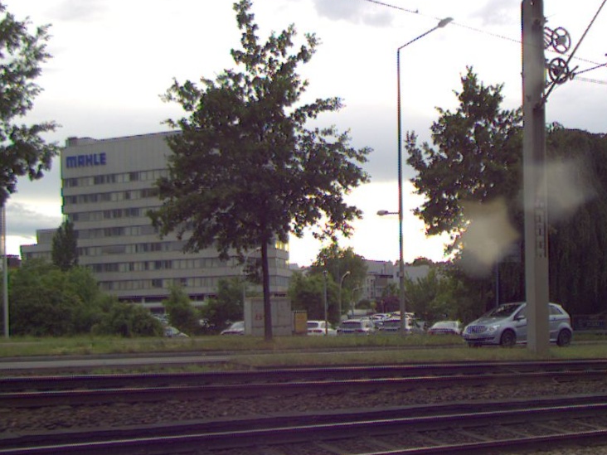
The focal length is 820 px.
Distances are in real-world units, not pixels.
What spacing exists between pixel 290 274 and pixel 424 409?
58.6m

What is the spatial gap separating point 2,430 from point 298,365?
5.59 m

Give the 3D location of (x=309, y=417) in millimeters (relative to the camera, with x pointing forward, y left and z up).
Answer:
(9562, -83, -2172)

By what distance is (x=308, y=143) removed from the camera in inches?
1065

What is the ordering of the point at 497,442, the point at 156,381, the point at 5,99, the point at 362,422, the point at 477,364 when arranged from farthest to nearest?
the point at 5,99
the point at 477,364
the point at 156,381
the point at 362,422
the point at 497,442

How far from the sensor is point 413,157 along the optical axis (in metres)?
33.8

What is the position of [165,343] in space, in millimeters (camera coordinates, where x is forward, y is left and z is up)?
(24198, 4087, -3338)

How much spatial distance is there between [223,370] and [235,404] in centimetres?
242

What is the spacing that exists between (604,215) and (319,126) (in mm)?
16759

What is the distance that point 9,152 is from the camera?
22.2 metres

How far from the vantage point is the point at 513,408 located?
34.1 feet

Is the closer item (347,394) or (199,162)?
(347,394)

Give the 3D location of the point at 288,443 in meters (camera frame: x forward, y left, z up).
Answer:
(8.25, 0.14, -2.14)

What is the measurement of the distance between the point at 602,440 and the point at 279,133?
22.7 metres

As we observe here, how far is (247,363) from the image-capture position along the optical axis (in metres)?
13.2

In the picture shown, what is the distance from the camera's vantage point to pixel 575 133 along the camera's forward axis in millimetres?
39066

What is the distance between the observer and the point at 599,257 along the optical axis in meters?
36.2

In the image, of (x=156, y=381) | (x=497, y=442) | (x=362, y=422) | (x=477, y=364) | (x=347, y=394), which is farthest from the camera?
(x=477, y=364)

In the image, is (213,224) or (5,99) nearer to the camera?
(5,99)

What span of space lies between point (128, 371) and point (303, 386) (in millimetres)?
2478

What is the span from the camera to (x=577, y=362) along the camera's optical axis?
51.3 feet

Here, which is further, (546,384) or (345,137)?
(345,137)

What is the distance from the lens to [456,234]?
31.7 m
